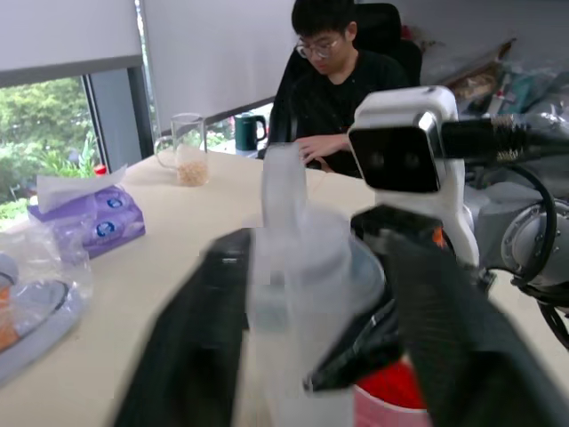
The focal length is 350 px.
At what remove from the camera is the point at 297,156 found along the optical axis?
148 millimetres

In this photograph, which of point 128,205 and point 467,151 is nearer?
point 467,151

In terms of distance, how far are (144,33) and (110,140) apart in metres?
0.37

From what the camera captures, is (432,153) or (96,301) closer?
(432,153)

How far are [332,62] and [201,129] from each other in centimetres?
54.4

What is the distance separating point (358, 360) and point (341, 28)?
39.67 inches

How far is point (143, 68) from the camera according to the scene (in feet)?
3.29

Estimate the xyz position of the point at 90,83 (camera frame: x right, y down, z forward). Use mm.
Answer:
(-611, -417, 1076)

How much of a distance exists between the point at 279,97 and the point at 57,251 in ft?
3.41

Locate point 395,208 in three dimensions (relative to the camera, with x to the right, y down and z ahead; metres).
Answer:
(0.060, -0.004, 0.192)

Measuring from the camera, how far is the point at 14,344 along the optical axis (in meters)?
0.30

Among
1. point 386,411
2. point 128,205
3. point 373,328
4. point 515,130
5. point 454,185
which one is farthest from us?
point 128,205

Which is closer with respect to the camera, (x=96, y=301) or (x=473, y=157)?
(x=473, y=157)

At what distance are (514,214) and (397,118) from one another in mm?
125

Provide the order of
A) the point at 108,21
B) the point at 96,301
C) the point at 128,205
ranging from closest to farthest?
the point at 96,301, the point at 128,205, the point at 108,21

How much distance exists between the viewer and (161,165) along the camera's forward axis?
732 millimetres

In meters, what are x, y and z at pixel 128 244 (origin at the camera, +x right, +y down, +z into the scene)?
(-0.221, 0.039, 0.489)

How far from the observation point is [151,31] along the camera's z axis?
0.98 meters

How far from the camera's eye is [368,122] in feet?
0.56

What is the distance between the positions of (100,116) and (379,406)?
1.21 meters

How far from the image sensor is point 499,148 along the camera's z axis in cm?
14.2

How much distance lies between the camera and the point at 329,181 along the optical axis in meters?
0.72

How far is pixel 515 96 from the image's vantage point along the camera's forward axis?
1348 millimetres
